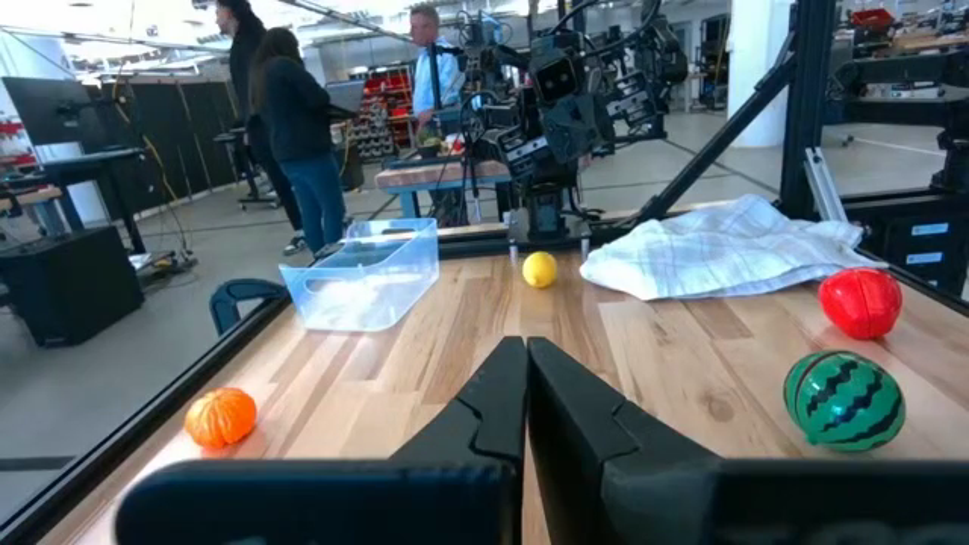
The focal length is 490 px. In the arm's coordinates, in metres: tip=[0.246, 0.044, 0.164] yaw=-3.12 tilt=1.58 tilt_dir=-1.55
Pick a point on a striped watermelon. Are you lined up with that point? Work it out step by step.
Striped watermelon: pixel (842, 394)
Going straight down, the gripper lands: below the picture
Offset right in the picture: about 0.186 m
Offset up in the picture: about 0.157 m
Picture right, in the arm's axes = (cos(yaw), sin(yaw)) = (cos(-3.12), sin(-3.12)) = (-1.000, -0.022)
Picture up, in the arm's axes = (-sin(yaw), cos(yaw)) = (0.022, -1.000)
Move = offset right * picture right + offset up * picture up = 0.186 * (-1.000, -0.022) + 0.157 * (0.022, -1.000) = (-0.183, -0.161) m
Target = tip + move = (0.246, 0.044) + (-0.183, -0.161) = (0.063, -0.117) m
Distance to move = sqrt((-0.183)^2 + (-0.161)^2) = 0.244 m
Lined up (within 0.02 m)? 0.244 >= 0.02, so no
